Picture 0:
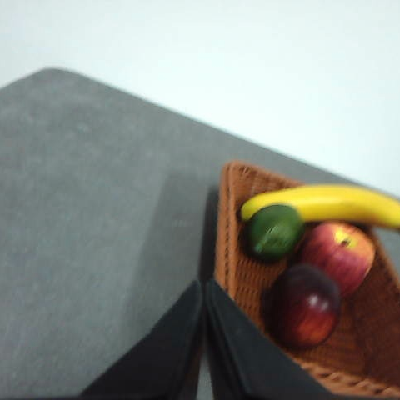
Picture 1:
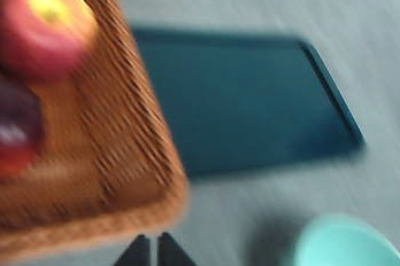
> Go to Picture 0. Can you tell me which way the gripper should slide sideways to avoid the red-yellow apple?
left
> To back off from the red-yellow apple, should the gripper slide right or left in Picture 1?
right
